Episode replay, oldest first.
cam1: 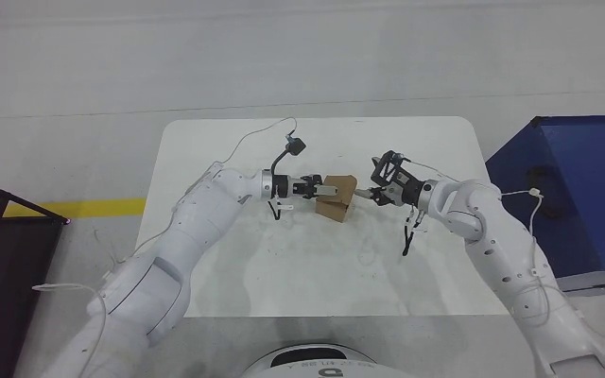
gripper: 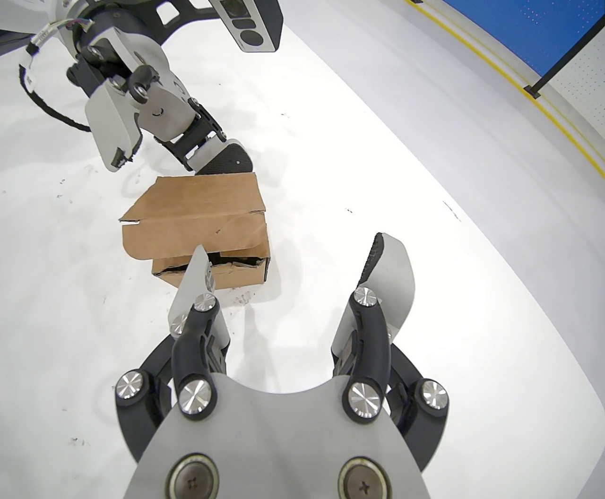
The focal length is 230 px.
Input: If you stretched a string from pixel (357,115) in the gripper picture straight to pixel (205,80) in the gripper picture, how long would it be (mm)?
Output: 243
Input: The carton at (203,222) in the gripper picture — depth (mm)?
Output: 142
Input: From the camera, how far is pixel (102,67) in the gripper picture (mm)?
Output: 127
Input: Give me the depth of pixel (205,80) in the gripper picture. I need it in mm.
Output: 346
